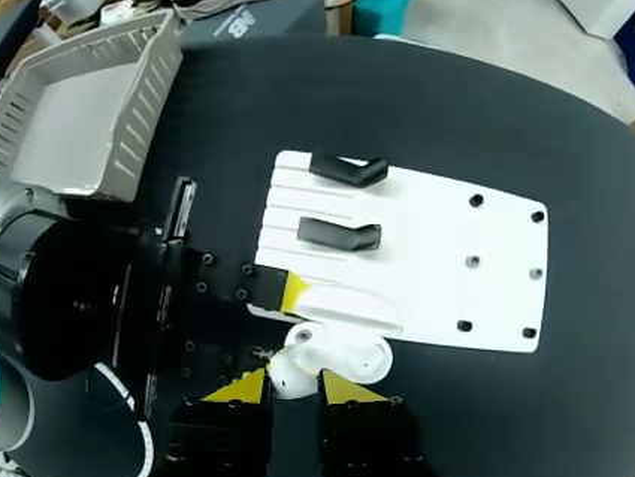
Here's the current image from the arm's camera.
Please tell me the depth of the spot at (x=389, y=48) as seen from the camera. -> Approx. 33.6 cm
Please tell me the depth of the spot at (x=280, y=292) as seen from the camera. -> Approx. 14.4 cm
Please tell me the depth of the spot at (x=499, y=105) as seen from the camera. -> Approx. 31.7 cm
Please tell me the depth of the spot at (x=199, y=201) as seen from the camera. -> Approx. 30.4 cm
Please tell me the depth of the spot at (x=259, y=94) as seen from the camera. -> Approx. 32.7 cm
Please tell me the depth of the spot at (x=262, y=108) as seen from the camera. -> Approx. 32.3 cm
